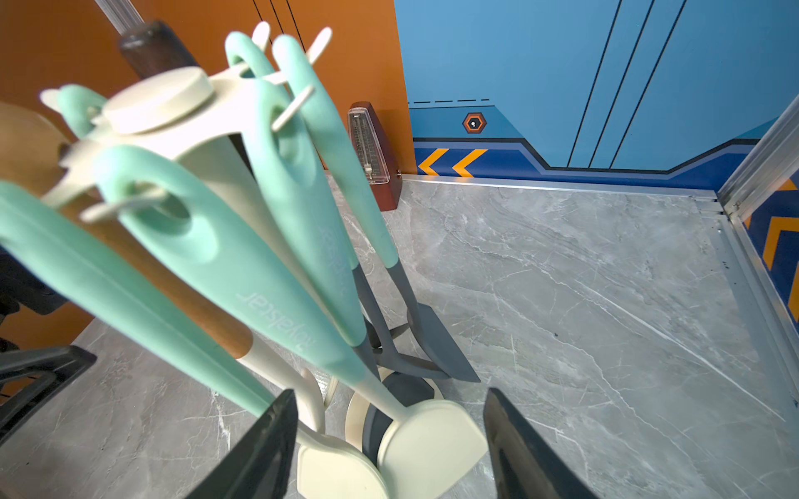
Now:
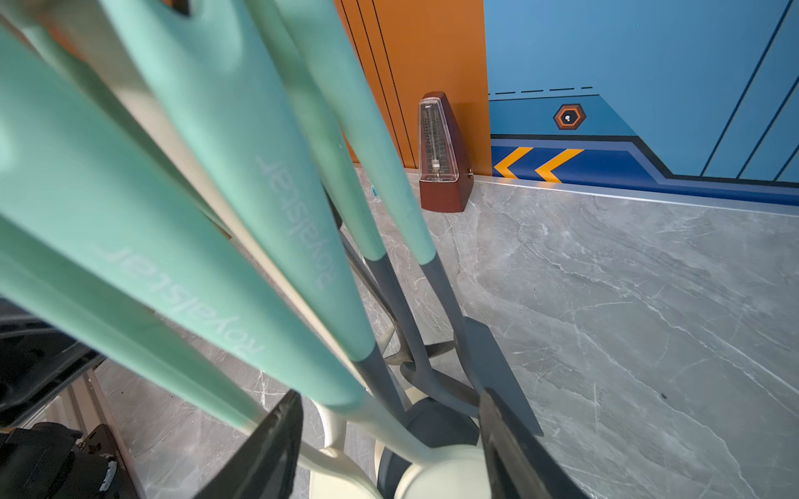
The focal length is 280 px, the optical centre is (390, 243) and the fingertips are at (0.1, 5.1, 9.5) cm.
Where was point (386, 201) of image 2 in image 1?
[365, 229]
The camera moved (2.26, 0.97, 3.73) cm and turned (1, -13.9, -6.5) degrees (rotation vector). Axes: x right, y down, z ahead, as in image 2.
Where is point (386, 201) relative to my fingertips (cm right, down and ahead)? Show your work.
Same point in image 1: (365, 229)
Lens distortion: small
Without the rotation = (365, 229) rotated by (-1, 13.9, 6.5) degrees = (435, 235)
Shift in x = 435 - 386 = 49 px
Pixels from centre = 435 - 390 = 45 px
Depth = (focal length × move right - pixels from centre × move ahead) / shift = (280 × 2.26 - 45 × 3.73) / 49 = (632.8 - 167.85) / 49 = 464.95 / 49 = 9.5 cm
Right of the camera = (x - centre x) × depth / focal length = (386 - 390) × 9.5 / 280 = -0.1 cm
Down from the camera = (y - centre y) × depth / focal length = (201 - 243) × 9.5 / 280 = -1.4 cm
Offset = (right, down, depth) - fingertips = (-0.1, -1.4, 9.5) - (0.1, 5.1, 9.5) = (-0.2, -6.5, 0.0) cm
Between the fingers? no
